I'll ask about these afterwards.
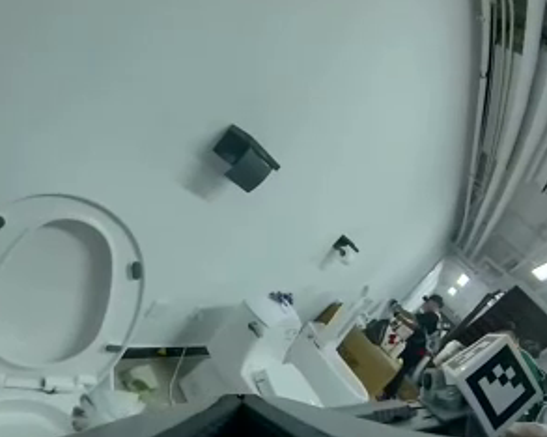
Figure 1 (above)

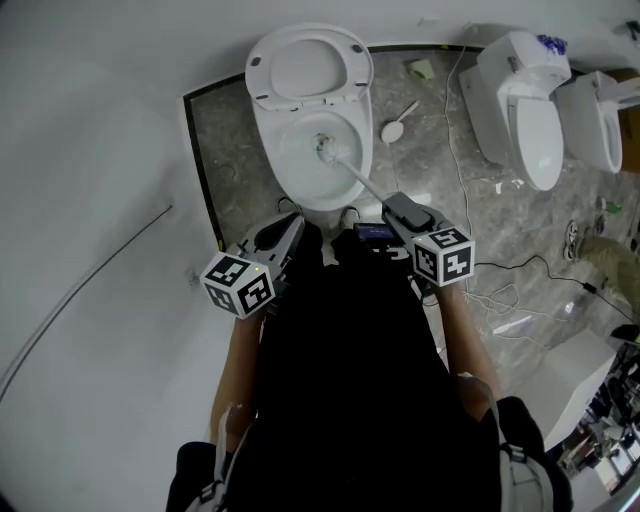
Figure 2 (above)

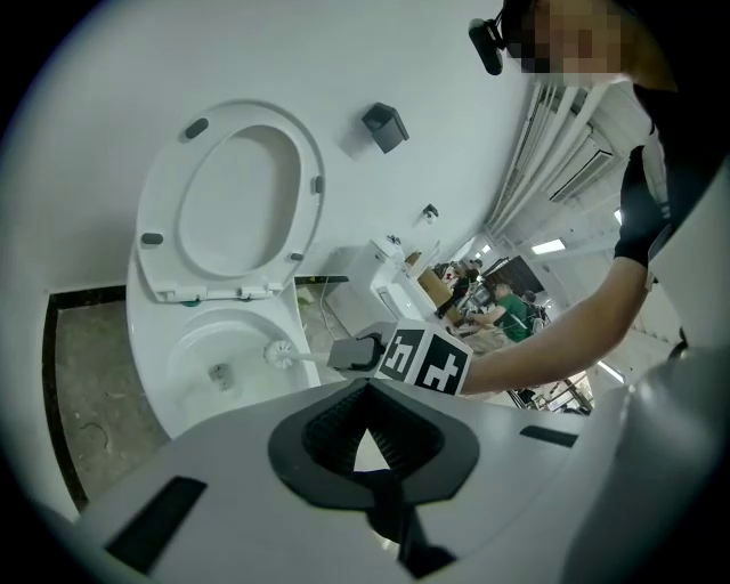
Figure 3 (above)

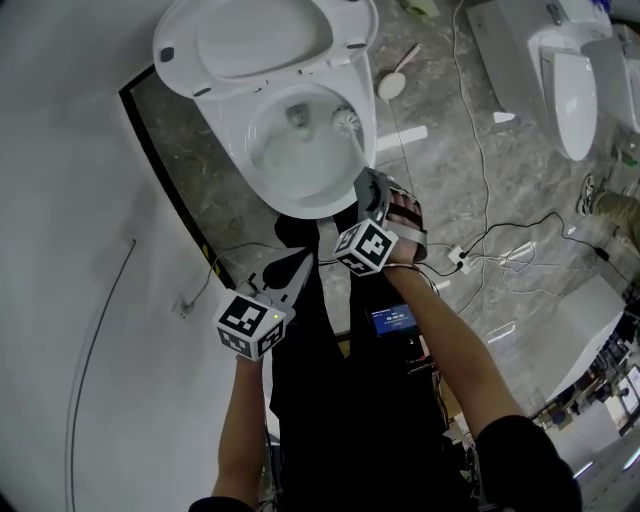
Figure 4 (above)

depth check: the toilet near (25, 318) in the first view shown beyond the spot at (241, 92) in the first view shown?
No
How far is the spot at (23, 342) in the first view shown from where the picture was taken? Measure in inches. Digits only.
14.8
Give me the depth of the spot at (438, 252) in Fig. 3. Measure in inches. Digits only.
80.7
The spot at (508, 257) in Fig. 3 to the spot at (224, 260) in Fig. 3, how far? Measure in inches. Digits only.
244.1
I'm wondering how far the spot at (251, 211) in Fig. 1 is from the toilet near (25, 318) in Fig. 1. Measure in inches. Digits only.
33.1
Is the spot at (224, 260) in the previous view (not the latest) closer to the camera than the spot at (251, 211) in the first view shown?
Yes
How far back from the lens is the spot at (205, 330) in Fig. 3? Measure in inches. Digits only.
13.6
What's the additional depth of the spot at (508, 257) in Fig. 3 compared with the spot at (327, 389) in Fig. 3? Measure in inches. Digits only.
164.2
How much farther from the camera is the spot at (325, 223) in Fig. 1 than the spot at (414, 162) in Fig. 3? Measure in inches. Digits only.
25.6
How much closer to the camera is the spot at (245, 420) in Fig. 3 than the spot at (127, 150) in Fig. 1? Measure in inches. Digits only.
24.2
